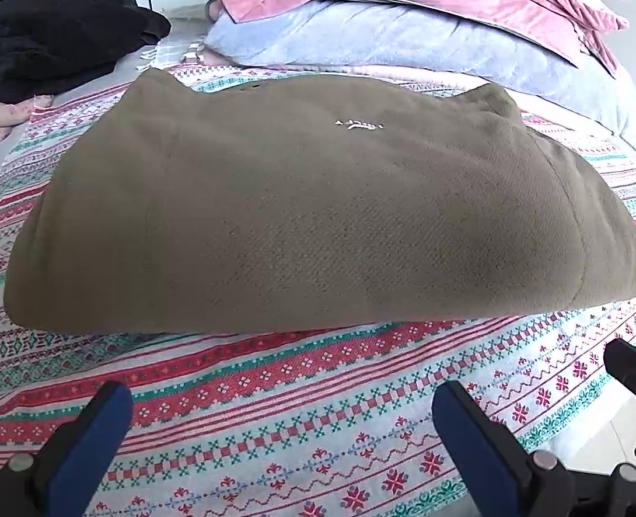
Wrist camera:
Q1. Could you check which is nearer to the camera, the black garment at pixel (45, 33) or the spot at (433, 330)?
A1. The spot at (433, 330).

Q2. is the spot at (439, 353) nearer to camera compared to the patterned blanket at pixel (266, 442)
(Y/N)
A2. N.

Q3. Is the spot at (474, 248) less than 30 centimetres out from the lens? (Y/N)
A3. Y.

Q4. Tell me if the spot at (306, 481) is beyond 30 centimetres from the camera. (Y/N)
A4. N.

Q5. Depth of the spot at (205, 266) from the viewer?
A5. About 0.171 metres.

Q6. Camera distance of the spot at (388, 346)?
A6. About 0.237 metres.

